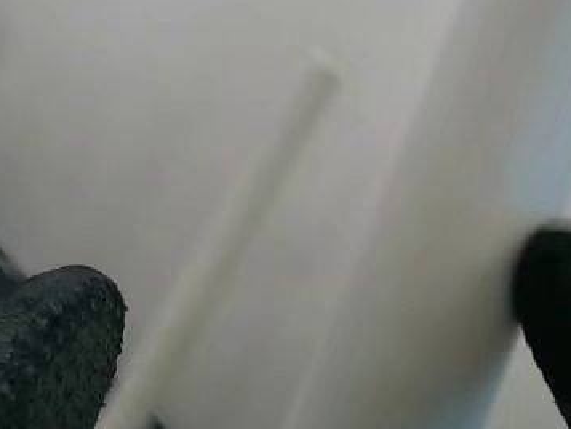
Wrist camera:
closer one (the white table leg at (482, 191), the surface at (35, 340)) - The surface at (35, 340).
